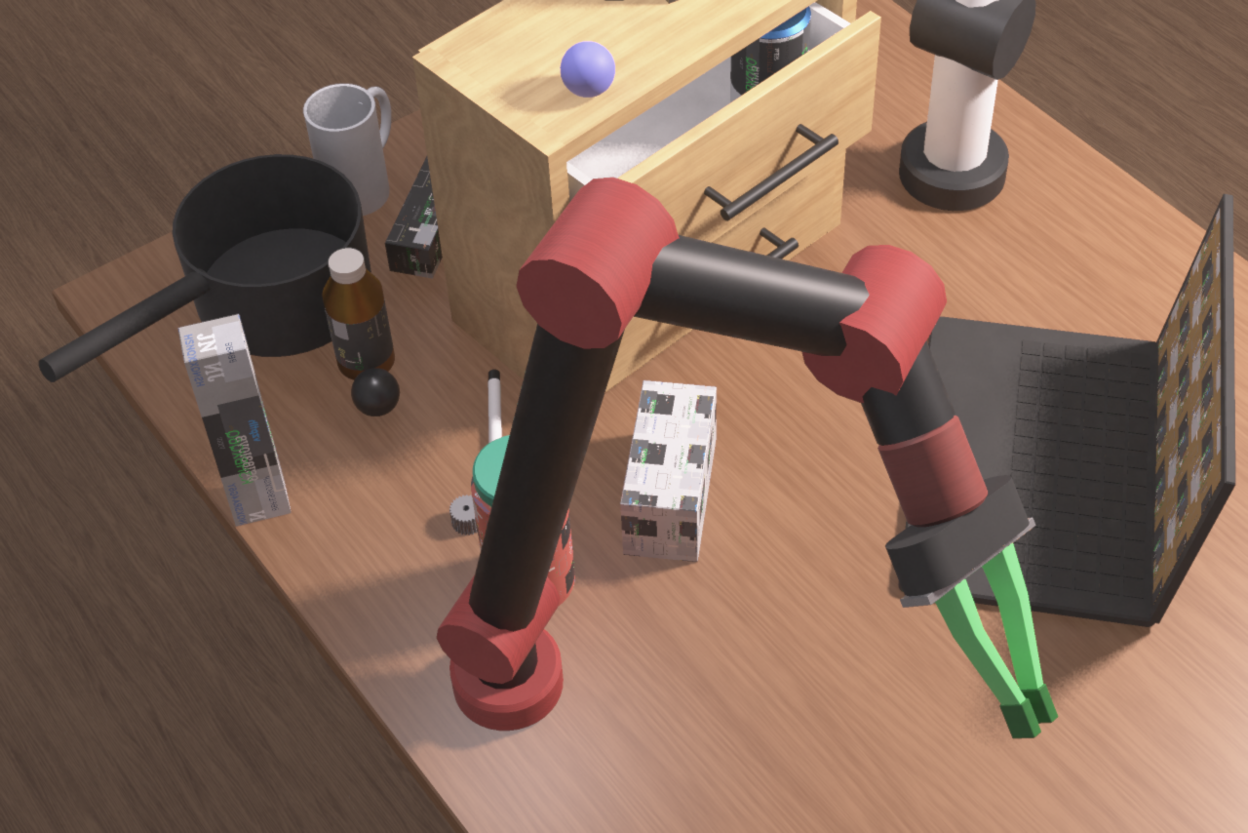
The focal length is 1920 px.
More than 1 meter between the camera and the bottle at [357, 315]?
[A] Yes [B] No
A
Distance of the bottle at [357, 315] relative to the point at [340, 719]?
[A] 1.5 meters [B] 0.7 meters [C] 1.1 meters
C
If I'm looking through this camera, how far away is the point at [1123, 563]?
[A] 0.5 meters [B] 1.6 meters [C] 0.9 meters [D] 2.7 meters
B
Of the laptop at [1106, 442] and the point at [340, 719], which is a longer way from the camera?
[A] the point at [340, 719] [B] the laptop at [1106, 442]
A
